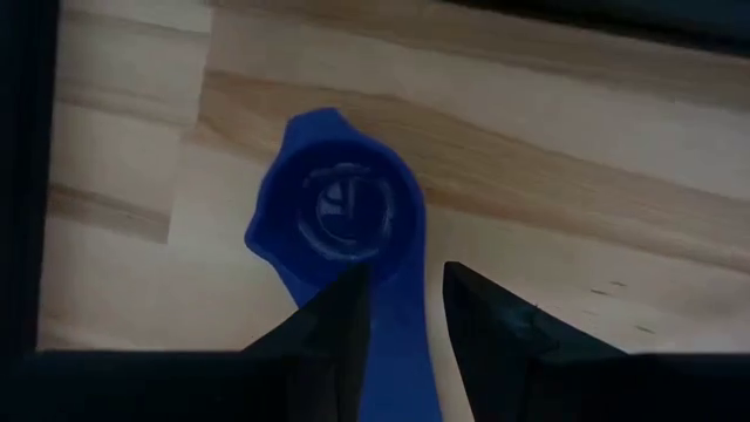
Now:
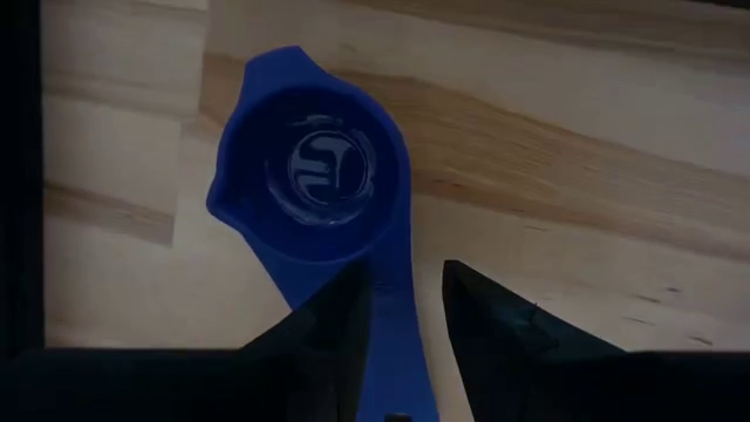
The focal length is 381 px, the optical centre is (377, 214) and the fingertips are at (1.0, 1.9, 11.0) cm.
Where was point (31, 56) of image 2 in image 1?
[46, 69]
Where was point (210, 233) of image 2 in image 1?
[207, 234]
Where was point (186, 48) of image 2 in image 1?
[188, 66]
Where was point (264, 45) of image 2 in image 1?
[259, 65]
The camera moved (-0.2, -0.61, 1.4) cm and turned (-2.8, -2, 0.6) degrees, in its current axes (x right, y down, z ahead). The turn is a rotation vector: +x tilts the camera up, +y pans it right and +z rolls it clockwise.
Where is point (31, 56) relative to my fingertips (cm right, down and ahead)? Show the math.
Match in image 1: (46, 69)
Lens distortion: small
Corrected for the turn = (46, 69) rotated by (2.8, 2, -0.6) degrees = (61, 55)
Shift in x = 61 - 31 = 30 px
Pixels from centre = 61 - 377 = -316 px
Depth = (focal length * move right - pixels from centre * move ahead) / shift = (381 * (-0.2) - (-316) * 1.4) / 30 = (-76.2 - (-442.4)) / 30 = 366.2 / 30 = 12.2 cm
Right of the camera = (x - centre x) * depth / focal length = (31 - 377) * 12.2 / 381 = -11.1 cm
Down from the camera = (y - centre y) * depth / focal length = (56 - 214) * 12.2 / 381 = -5.1 cm
From the fingertips = (right, down, depth) - fingertips = (-11.1, -5.1, 12.2) - (1.0, 1.9, 11.0) = (-12.1, -7.0, 1.2) cm
Would the fingertips close on that exact spot? no
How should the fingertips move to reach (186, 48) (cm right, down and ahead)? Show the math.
Match in image 1: (188, 66)
Lens distortion: small
Corrected for the turn = (188, 66) rotated by (2.8, 2, -0.6) degrees = (199, 49)
Shift in x = 199 - 186 = 13 px
Pixels from centre = 199 - 377 = -178 px
Depth = (focal length * move right - pixels from centre * move ahead) / shift = (381 * (-0.2) - (-178) * 1.4) / 13 = (-76.2 - (-249.2)) / 13 = 173 / 13 = 13.3 cm
Right of the camera = (x - centre x) * depth / focal length = (186 - 377) * 13.3 / 381 = -6.7 cm
Down from the camera = (y - centre y) * depth / focal length = (48 - 214) * 13.3 / 381 = -5.8 cm
From the fingertips = (right, down, depth) - fingertips = (-6.7, -5.8, 13.3) - (1.0, 1.9, 11.0) = (-7.7, -7.7, 2.3) cm
Would the fingertips close on that exact spot? no
